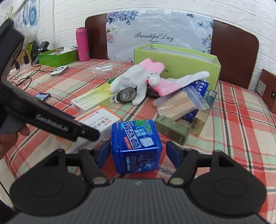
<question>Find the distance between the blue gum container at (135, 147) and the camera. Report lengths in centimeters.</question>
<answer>12.6</answer>
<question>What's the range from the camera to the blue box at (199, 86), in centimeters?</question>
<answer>27.5</answer>
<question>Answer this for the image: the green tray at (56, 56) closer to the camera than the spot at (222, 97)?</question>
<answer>No</answer>
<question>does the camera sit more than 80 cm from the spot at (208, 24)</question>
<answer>No</answer>
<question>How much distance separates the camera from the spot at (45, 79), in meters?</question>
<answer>0.441</answer>
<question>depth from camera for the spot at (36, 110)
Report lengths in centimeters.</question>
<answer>8.6</answer>
